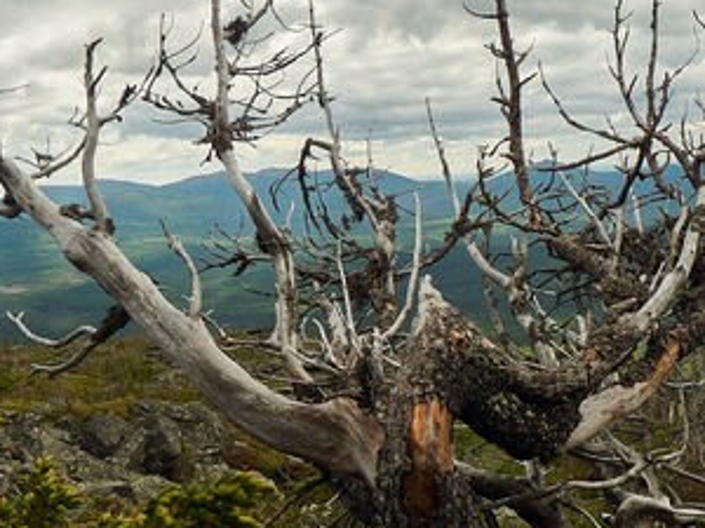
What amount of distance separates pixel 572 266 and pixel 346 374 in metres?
3.65

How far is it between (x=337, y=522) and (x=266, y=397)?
7.71ft

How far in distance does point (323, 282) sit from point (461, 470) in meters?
3.18

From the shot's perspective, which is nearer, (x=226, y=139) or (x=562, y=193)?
(x=226, y=139)

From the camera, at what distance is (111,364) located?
2718 cm

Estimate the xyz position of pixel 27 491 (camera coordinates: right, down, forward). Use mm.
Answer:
(-1069, 770, 2785)

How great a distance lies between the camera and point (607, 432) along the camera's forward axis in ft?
25.4

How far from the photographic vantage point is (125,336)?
132ft

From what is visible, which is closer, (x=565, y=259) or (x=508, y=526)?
(x=565, y=259)

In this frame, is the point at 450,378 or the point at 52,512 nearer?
the point at 52,512

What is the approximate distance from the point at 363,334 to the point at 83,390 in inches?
669

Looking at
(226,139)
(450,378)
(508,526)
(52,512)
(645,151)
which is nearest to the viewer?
(52,512)

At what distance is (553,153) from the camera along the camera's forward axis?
334 inches

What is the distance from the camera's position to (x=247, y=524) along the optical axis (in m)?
2.13

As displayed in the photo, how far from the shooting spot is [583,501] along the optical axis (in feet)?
49.0

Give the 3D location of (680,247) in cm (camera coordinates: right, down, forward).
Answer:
(325, -14, 799)

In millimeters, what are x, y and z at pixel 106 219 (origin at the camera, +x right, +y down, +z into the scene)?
(-1810, -292, 6533)

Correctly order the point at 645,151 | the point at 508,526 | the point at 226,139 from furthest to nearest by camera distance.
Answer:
1. the point at 508,526
2. the point at 645,151
3. the point at 226,139

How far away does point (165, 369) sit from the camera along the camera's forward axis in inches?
1075

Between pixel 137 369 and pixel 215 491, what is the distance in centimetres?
2555

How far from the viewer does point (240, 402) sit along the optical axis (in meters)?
5.86

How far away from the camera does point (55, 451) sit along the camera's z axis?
15.2 metres

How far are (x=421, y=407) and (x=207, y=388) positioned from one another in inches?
65.0
